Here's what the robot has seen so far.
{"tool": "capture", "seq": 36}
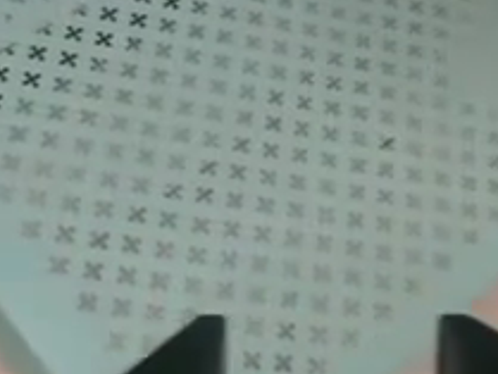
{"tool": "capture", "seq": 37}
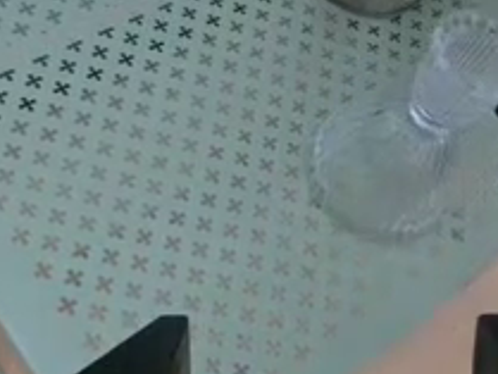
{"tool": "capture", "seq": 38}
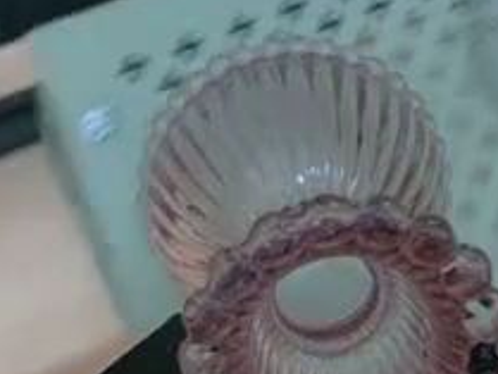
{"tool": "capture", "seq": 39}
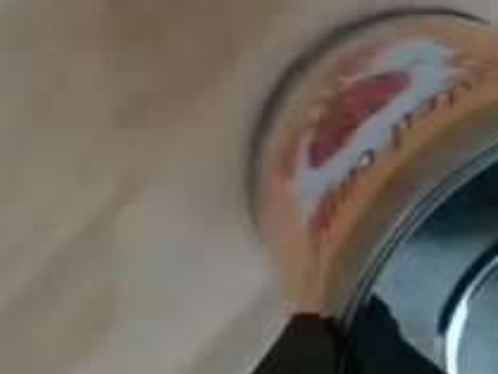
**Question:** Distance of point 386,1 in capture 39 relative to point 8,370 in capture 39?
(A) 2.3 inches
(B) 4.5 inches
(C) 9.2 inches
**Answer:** B

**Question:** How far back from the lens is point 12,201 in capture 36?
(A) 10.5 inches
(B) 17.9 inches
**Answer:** A

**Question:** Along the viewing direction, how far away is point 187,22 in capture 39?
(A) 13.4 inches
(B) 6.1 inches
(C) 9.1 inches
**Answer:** B

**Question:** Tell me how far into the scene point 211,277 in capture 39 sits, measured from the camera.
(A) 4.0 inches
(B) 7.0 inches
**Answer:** B

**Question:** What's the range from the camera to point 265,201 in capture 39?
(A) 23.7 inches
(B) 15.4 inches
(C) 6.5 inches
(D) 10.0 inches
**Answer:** C

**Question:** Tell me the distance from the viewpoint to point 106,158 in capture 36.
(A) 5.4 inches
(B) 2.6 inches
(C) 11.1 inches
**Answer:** C

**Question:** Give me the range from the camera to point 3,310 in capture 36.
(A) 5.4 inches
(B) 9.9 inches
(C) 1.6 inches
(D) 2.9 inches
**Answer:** B

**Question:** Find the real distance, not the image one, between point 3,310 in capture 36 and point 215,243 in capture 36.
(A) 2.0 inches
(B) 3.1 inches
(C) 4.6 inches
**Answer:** B

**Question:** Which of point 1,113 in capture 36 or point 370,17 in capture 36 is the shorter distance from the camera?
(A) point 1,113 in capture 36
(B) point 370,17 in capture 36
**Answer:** A

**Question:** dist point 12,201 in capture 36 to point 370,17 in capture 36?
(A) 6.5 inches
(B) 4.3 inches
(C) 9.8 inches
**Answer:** A

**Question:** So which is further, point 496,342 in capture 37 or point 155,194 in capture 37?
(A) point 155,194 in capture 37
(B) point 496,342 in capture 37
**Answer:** A

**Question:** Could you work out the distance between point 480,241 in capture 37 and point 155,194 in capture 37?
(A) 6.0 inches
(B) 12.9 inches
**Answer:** A

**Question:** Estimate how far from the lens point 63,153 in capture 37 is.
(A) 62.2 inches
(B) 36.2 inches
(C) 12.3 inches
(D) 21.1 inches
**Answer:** C

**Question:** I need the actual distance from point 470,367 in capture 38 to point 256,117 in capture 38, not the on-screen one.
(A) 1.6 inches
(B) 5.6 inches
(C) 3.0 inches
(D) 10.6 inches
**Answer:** A

